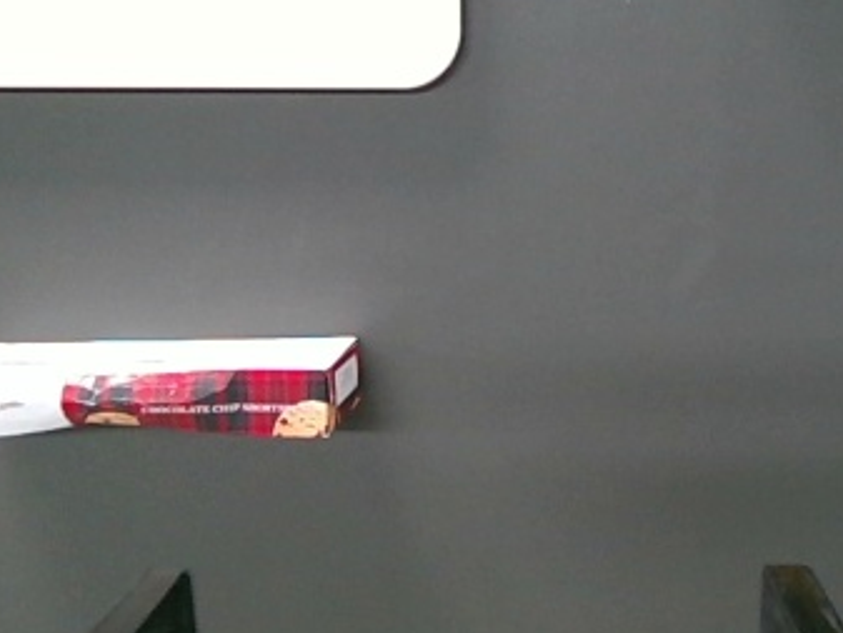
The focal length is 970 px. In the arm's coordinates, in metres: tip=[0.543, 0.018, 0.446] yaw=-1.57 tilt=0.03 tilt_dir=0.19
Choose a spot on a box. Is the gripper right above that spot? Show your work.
Box: pixel (136, 391)
Where the gripper would land: (522, 246)
Gap right in the image ≈ -0.211 m
Gap up in the image ≈ -0.068 m
Image right, in the arm's axes = (cos(yaw), sin(yaw)) = (cos(-1.57), sin(-1.57)) = (0.001, -1.000)
Image up, in the arm's axes = (-sin(yaw), cos(yaw)) = (1.000, 0.001)
Move = gap right × image right + gap up × image up = -0.211 × (0.001, -1.000) + (-0.068) × (1.000, 0.001) = (-0.068, 0.211) m
Target = tip + move = (0.543, 0.018) + (-0.068, 0.211) = (0.475, 0.229) m
Length of the move = √((-0.068)² + 0.211²) = 0.222 m
Lined up (within 0.02 m)? 0.222 ≥ 0.02, so no
